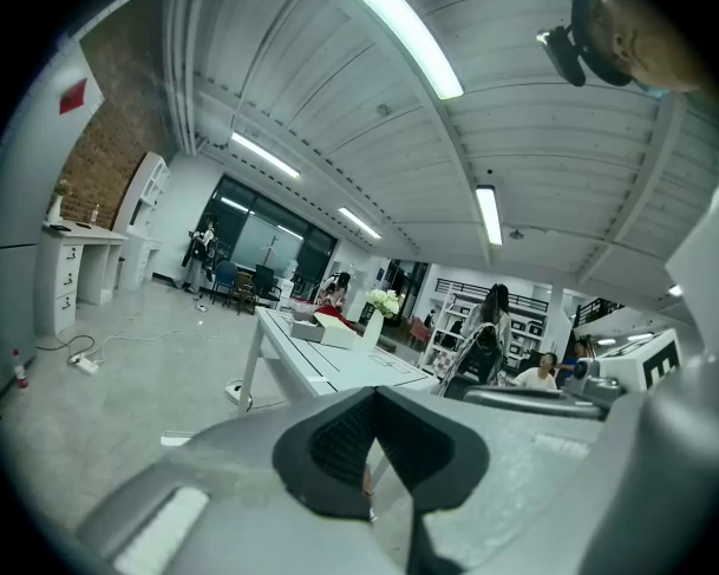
The actual distance between the table near (340, 365) and the open box near (318, 331) is close to 0.18 m.
In this photo, of the open box near (318, 331) and the table near (340, 365), the one closer to the camera is the table.
The point at (518, 201) and the point at (237, 282) differ in depth, and the closer of them is the point at (518, 201).
The camera's distance to the point at (457, 204) comes out to 2.34 m.
In terms of distance to the camera, between the point at (248, 287) and the point at (294, 174) the larger belongs to the point at (248, 287).
In the real scene, the point at (518, 201) and the point at (357, 220) are separated by 2.75 m, point to point.
In terms of distance to the camera, between the point at (422, 214) and the point at (357, 220) the larger belongs to the point at (357, 220).
Measured point to point, the point at (422, 214) and the point at (248, 287) are 3.59 m apart.
